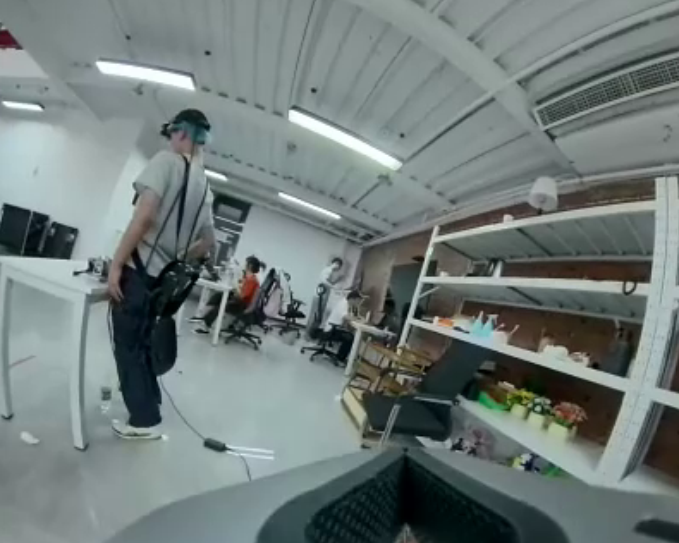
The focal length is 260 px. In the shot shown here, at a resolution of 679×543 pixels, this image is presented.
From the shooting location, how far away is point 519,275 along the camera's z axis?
6.770ft

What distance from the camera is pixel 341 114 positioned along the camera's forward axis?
2842 mm

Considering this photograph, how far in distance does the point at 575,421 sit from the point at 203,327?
4.378m

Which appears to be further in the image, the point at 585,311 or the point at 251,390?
the point at 251,390

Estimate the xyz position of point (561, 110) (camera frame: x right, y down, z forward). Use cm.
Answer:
(141.4, -120.6, 128.4)

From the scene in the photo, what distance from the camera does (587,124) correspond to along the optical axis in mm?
1232

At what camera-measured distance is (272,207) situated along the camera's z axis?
595.7cm

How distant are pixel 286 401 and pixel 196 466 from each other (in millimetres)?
1190

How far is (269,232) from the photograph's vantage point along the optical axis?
19.829 ft

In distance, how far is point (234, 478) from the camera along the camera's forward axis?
3.559 ft

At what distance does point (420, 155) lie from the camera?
10.060 ft

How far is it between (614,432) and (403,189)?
3845 mm

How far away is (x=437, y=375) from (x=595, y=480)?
115.2 cm

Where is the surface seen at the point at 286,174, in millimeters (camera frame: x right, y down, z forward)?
(-1041, -1853, 5052)

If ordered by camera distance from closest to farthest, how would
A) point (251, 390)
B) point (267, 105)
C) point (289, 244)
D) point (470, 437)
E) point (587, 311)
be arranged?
point (587, 311) < point (470, 437) < point (251, 390) < point (267, 105) < point (289, 244)

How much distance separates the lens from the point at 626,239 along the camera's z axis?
3.303 ft

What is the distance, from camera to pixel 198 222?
1333 mm

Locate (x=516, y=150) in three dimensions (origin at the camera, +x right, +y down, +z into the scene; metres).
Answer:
(1.697, -1.319, 2.187)

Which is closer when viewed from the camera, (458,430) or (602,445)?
(602,445)

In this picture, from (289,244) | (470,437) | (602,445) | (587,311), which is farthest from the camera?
(289,244)

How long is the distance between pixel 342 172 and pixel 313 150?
61.7 cm

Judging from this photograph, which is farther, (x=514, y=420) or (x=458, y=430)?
(x=458, y=430)

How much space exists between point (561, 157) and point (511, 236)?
0.869 meters
